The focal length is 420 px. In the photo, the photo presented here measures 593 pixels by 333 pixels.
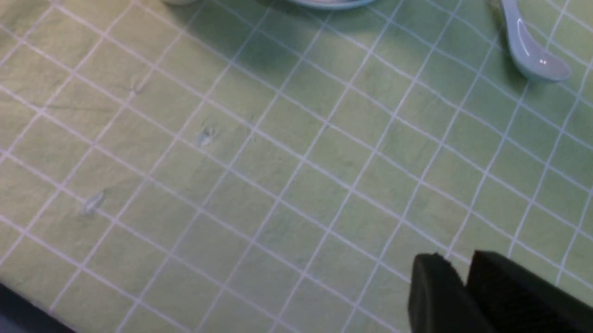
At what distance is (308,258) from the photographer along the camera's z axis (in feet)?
1.10

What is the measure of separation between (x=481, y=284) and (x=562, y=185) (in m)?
0.34

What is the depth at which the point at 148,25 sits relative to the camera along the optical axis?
13.94 inches

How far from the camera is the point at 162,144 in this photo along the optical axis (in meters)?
0.34

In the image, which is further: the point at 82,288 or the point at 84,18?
the point at 84,18

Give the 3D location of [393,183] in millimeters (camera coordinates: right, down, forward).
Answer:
(76, 8, 358)

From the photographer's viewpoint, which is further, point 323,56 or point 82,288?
point 323,56

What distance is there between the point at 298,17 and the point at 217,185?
0.17 meters

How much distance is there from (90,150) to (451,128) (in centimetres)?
30.2

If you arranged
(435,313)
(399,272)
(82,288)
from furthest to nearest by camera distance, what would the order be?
(399,272) > (82,288) > (435,313)

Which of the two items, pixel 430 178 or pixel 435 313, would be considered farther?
pixel 430 178

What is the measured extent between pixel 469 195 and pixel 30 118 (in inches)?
14.21

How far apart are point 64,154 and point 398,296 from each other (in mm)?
283

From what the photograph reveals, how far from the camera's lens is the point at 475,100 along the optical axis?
15.25 inches

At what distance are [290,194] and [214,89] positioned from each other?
108mm

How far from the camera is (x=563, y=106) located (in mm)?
401

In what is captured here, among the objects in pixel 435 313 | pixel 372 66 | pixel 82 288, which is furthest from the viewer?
pixel 372 66

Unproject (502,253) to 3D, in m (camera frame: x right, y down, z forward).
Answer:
(0.169, 0.068, 0.360)

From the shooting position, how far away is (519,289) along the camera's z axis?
0.09m

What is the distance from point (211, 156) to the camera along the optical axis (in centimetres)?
33.9

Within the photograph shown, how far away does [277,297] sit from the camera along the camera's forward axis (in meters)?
0.32

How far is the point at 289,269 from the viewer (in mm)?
330

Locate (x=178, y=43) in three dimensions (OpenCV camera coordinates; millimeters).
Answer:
(-106, -111, 355)
